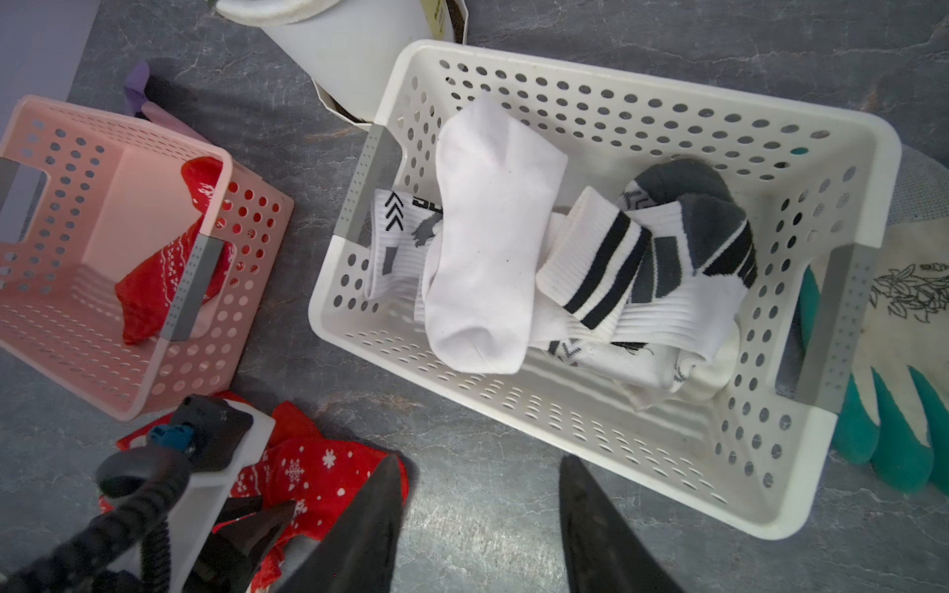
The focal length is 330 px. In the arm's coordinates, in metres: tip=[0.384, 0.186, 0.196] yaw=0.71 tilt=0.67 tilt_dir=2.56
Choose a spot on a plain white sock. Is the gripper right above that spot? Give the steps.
Plain white sock: at (487, 231)
Where the gripper would land: (515, 414)
Gap right in the picture ≈ -0.017 m
Gap up in the picture ≈ 0.106 m
Picture right, in the arm's axes = (cos(yaw), sin(yaw)) = (cos(0.71), sin(0.71)) = (0.758, 0.652)
Picture up, in the arm's axes = (-sin(yaw), cos(yaw)) = (-0.652, 0.758)
Move = gap right × picture right + gap up × picture up = -0.017 × (0.758, 0.652) + 0.106 × (-0.652, 0.758) = (-0.082, 0.069) m
Target = tip + move = (0.384, 0.186) + (-0.082, 0.069) = (0.302, 0.255) m
Length of the move = √((-0.082)² + 0.069²) = 0.107 m
Lined up (within 0.02 m)? 0.107 ≥ 0.02, so no
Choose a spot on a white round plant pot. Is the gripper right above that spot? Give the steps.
White round plant pot: at (349, 46)
Where the gripper would land: (515, 414)
Gap right in the picture ≈ -0.108 m
Gap up in the picture ≈ 0.224 m
Picture right, in the arm's axes = (cos(yaw), sin(yaw)) = (cos(0.71), sin(0.71)) = (0.758, 0.652)
Picture up, in the arm's axes = (-sin(yaw), cos(yaw)) = (-0.652, 0.758)
Move = gap right × picture right + gap up × picture up = -0.108 × (0.758, 0.652) + 0.224 × (-0.652, 0.758) = (-0.228, 0.099) m
Target = tip + move = (0.384, 0.186) + (-0.228, 0.099) = (0.156, 0.285) m
Length of the move = √((-0.228)² + 0.099²) = 0.249 m
Lined up (within 0.02 m)? 0.249 ≥ 0.02, so no
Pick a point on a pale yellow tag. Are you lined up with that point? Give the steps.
Pale yellow tag: at (442, 20)
Where the gripper would land: (515, 414)
Gap right in the picture ≈ -0.058 m
Gap up in the picture ≈ 0.282 m
Picture right, in the arm's axes = (cos(yaw), sin(yaw)) = (cos(0.71), sin(0.71)) = (0.758, 0.652)
Picture up, in the arm's axes = (-sin(yaw), cos(yaw)) = (-0.652, 0.758)
Move = gap right × picture right + gap up × picture up = -0.058 × (0.758, 0.652) + 0.282 × (-0.652, 0.758) = (-0.228, 0.176) m
Target = tip + move = (0.384, 0.186) + (-0.228, 0.176) = (0.156, 0.362) m
Length of the move = √((-0.228)² + 0.176²) = 0.288 m
Lined up (within 0.02 m)? 0.288 ≥ 0.02, so no
